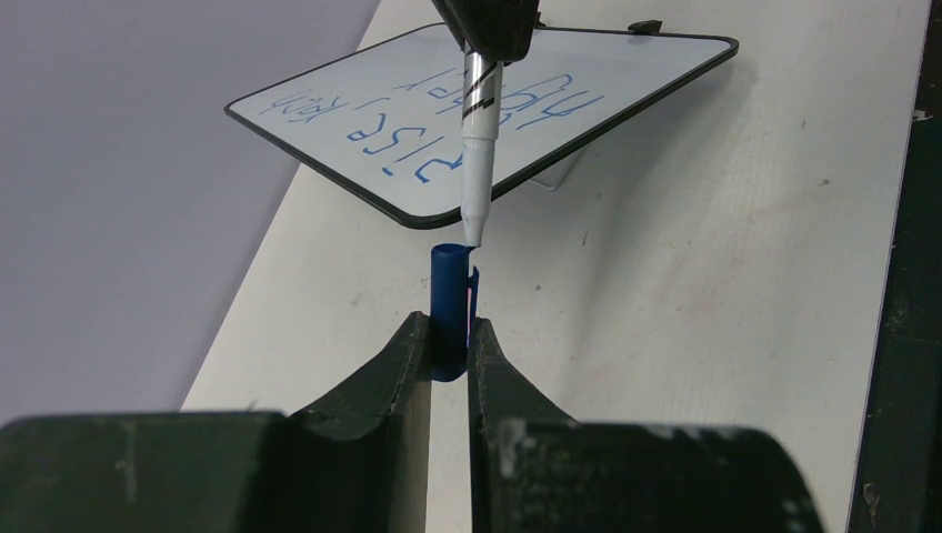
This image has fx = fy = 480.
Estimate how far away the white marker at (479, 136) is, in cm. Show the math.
True size ≈ 4.9 cm
Edge pixels: (472, 245), (484, 59)
Size in the image = √((484 − 472)² + (245 − 59)²) = 186 px
Distance = focal length × true size / size in the image = 480 × 4.9 / 186 = 12.6 cm
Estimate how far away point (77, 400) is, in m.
0.572
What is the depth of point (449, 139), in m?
0.318
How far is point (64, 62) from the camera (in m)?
0.522
